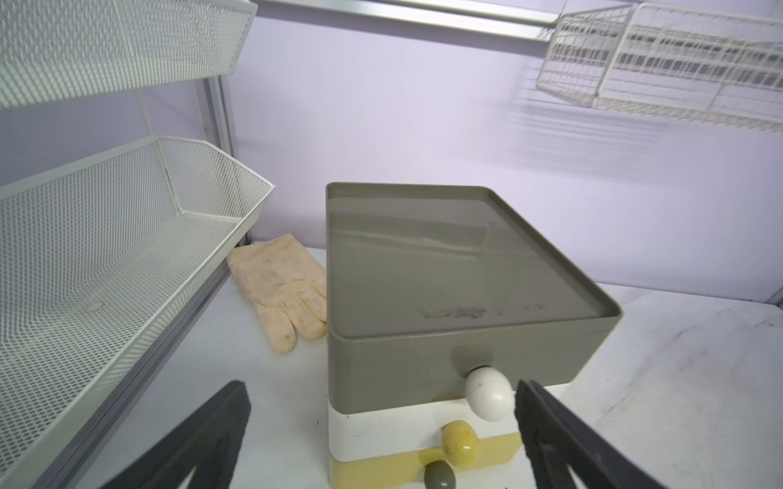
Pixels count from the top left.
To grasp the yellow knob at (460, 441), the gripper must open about 2.8 cm.
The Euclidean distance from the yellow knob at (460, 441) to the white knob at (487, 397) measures 6.5 cm.
